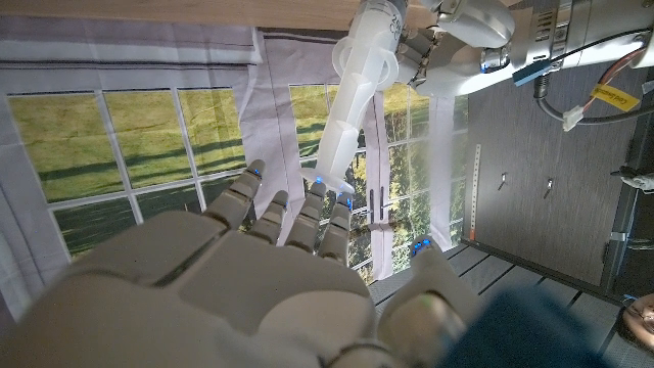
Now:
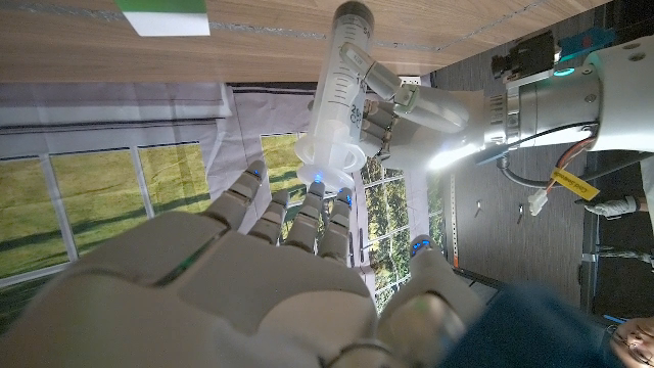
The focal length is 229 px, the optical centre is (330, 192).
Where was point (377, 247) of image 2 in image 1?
[397, 207]
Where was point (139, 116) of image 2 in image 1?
[178, 57]
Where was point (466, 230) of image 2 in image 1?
[487, 203]
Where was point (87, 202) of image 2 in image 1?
[136, 138]
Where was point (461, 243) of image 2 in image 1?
[480, 216]
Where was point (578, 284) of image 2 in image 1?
[602, 263]
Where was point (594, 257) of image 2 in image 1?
[624, 236]
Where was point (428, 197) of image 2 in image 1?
[452, 162]
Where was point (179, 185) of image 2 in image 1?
[214, 129]
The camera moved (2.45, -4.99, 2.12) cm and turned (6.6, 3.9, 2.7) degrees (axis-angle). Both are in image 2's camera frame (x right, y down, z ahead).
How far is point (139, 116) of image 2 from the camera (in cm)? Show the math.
Same point in image 1: (178, 57)
Lens distortion: small, but non-square pixels can throw off triangulation
Depth ≈ 49.3 cm
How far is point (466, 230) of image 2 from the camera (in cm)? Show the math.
Same point in image 1: (487, 203)
Lens distortion: small
Without the rotation = (487, 203) rotated by (-6.6, -3.9, -2.7) degrees = (467, 222)
Disparity in y = 222 − 230 = -8 px, too small to triangulate
Depth ≈ 212.9 cm
